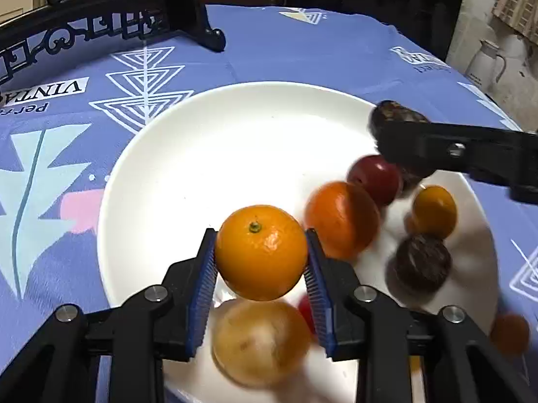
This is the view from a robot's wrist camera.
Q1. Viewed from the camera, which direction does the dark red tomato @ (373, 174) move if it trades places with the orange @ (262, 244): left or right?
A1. left

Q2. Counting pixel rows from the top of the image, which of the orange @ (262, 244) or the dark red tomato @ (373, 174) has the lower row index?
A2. the dark red tomato

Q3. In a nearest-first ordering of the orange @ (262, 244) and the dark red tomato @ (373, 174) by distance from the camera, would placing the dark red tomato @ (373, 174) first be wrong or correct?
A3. wrong

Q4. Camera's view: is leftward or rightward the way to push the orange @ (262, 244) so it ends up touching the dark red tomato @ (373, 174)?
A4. rightward

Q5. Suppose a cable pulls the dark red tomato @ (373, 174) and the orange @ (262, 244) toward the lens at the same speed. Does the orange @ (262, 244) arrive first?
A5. yes

